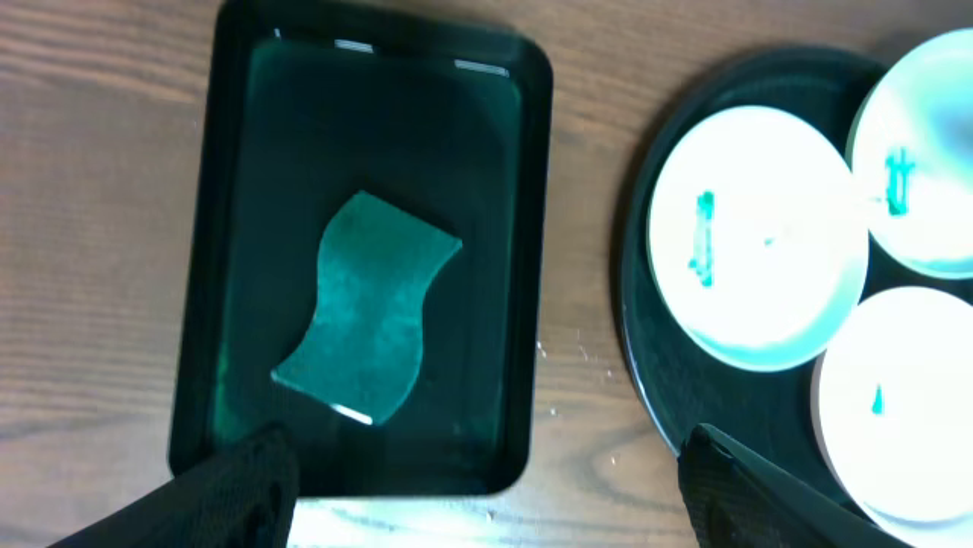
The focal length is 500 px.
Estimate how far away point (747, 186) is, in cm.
36.8
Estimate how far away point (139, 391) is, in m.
0.271
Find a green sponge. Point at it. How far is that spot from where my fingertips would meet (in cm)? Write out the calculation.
Where the fingertips would meet: pixel (485, 450), depth ≈ 9.5 cm
Green sponge: pixel (367, 305), depth ≈ 28.3 cm
Ahead = object depth - fingertip depth = 28.3 - 9.5 = 18.8 cm
Right of the fingertips ≈ -7.0 cm
Down from the fingertips ≈ -1.7 cm
Total distance = √(ahead² + right² + down²) = √(18.8² + (-7.0)² + (-1.7)²) = 20.1 cm
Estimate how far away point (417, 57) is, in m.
0.317
